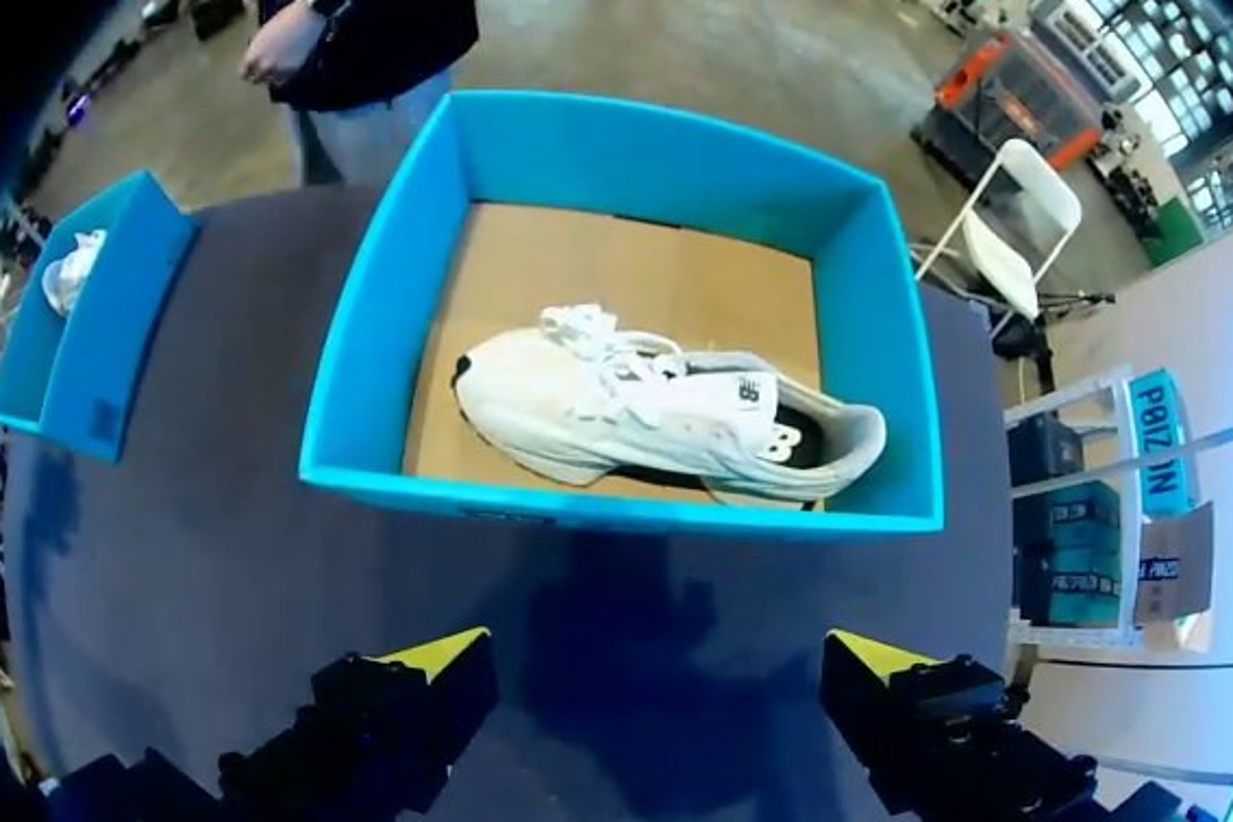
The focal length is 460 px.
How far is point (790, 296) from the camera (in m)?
0.421
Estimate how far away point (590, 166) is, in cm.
32.4
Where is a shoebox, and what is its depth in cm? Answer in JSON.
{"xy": [720, 235], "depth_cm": 41.2}
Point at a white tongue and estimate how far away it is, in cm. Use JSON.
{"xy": [744, 399], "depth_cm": 25.7}
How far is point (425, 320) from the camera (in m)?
0.320
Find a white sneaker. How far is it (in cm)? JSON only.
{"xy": [583, 399], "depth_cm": 27.1}
